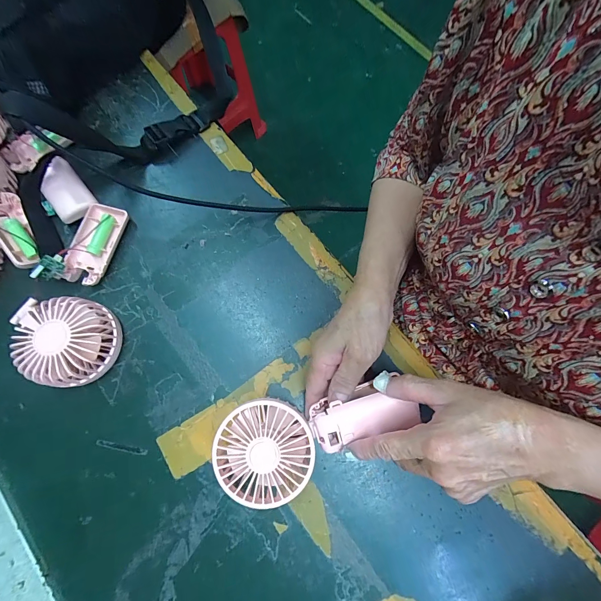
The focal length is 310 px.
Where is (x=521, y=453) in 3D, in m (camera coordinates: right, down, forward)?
(0.147, 0.101, 0.205)

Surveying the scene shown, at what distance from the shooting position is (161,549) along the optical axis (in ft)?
0.920

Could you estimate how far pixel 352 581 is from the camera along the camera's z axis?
278 mm

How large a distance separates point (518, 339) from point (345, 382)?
138mm

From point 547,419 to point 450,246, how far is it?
0.139 meters

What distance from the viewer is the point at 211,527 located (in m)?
0.286

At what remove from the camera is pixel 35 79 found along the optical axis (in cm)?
34.1

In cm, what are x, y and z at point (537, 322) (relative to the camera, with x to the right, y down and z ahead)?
(17.2, 1.6, 22.3)

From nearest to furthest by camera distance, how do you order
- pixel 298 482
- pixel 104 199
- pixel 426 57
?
pixel 298 482 < pixel 104 199 < pixel 426 57

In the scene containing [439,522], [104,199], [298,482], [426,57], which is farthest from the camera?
[426,57]

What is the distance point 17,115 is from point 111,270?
0.161 m

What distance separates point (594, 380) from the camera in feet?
0.678

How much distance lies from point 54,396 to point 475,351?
0.421 meters

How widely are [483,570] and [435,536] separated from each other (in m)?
0.052

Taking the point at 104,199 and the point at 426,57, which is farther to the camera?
the point at 426,57

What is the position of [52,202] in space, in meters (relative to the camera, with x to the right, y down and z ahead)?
(-0.285, -0.113, 0.355)

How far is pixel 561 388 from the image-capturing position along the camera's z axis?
0.224 m

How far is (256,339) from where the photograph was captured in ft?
1.099

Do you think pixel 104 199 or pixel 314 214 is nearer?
pixel 104 199

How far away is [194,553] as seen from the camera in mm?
280

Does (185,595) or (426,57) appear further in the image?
(426,57)

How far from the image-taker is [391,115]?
163.8 cm

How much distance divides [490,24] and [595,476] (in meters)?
0.294
